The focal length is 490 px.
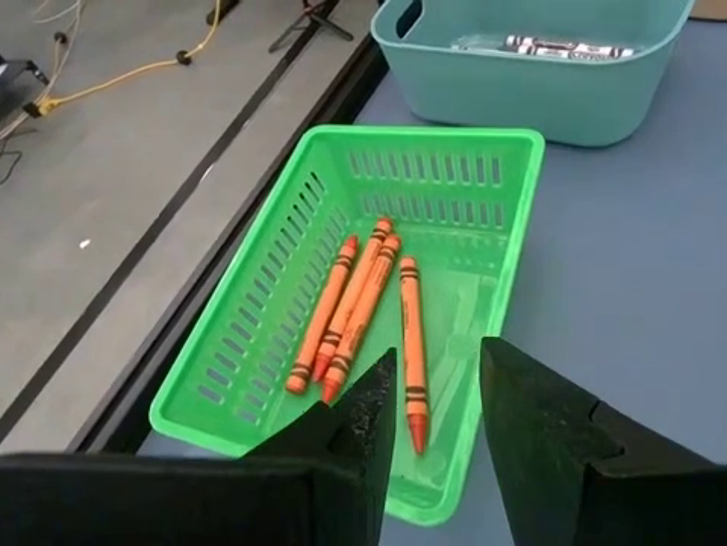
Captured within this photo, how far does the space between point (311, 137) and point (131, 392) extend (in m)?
0.15

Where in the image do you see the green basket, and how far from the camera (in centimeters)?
(499, 153), 20.6 centimeters

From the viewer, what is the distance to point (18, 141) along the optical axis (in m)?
2.34

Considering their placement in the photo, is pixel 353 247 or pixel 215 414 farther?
pixel 353 247

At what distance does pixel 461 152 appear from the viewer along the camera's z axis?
213 mm

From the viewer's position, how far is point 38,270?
172.0 centimetres

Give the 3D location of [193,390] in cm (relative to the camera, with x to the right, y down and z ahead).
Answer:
(-6.4, 4.4, 18.6)

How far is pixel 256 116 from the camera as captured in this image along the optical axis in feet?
6.11

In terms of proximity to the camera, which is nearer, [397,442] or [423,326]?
[397,442]

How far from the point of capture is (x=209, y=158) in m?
1.79

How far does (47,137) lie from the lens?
226.6 cm

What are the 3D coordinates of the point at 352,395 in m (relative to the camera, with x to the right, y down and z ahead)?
(-0.002, 0.019, 0.077)

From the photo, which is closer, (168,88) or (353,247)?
(353,247)

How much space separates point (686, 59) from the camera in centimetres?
26.9

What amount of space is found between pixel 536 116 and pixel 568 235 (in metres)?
0.07

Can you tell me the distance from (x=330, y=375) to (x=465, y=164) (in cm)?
11.1

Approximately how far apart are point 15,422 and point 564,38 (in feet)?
5.30

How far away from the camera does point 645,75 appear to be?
0.21 m
